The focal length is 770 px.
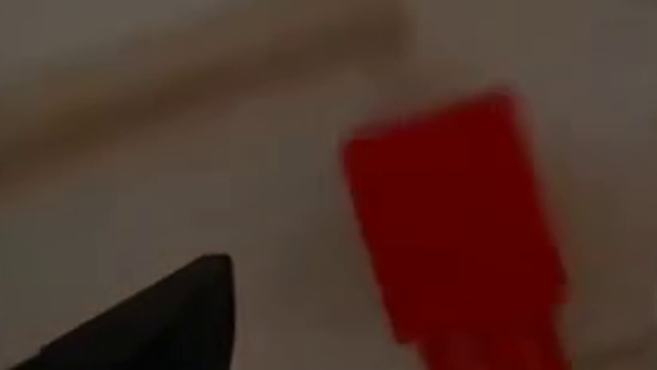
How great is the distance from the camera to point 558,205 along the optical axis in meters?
0.16

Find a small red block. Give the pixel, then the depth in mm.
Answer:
[451, 259], 130 mm

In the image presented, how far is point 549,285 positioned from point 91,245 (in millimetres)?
99

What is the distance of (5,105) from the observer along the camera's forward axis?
0.17 metres

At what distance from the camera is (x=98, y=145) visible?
171 millimetres

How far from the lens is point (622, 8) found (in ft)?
0.51

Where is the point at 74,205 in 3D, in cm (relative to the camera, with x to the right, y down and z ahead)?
(-5.5, 0.4, 17.2)

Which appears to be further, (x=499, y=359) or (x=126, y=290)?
(x=126, y=290)

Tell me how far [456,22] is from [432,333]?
66 millimetres

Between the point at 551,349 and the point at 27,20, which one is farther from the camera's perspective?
the point at 27,20

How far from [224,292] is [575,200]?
89mm

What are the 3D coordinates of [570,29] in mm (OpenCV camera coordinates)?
(51, -32, 156)

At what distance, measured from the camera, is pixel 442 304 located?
131mm

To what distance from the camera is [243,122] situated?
0.545 feet

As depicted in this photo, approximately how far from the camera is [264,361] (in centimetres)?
16.9

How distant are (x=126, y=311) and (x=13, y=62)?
0.354ft

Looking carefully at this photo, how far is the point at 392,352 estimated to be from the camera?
16.5cm

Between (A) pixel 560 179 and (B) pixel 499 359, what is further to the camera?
(A) pixel 560 179
